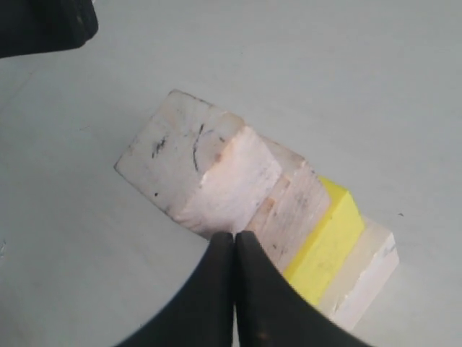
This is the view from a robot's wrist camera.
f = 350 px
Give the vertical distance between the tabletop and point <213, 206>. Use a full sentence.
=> Relative to the tabletop, the height of point <213, 206> is 0.210m.
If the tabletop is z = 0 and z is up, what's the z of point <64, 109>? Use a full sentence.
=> Point <64, 109> is 0.000m above the tabletop.
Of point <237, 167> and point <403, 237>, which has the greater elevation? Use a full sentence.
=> Of point <237, 167> and point <403, 237>, point <237, 167> is higher.
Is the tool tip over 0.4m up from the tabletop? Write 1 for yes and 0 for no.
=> 0
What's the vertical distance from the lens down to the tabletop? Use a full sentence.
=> The lens's height over the tabletop is 0.312m.
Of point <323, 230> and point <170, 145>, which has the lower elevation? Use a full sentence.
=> The one that's lower is point <323, 230>.
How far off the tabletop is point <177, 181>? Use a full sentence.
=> Point <177, 181> is 0.222m above the tabletop.
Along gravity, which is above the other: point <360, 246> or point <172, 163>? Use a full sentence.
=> Of point <360, 246> and point <172, 163>, point <172, 163> is higher.
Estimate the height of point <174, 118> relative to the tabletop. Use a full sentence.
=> Relative to the tabletop, the height of point <174, 118> is 0.224m.
